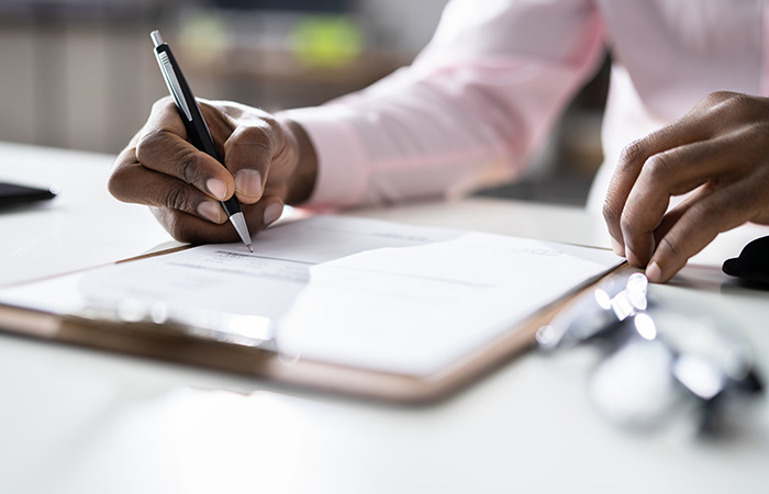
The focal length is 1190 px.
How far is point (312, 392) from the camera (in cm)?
45.0
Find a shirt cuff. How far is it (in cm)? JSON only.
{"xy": [333, 155], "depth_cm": 78.8}
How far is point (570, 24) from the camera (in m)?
0.95
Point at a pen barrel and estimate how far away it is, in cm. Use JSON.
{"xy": [188, 110], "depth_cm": 64.6}
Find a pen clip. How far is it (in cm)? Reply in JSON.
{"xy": [173, 82], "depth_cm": 65.0}
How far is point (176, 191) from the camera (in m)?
0.63
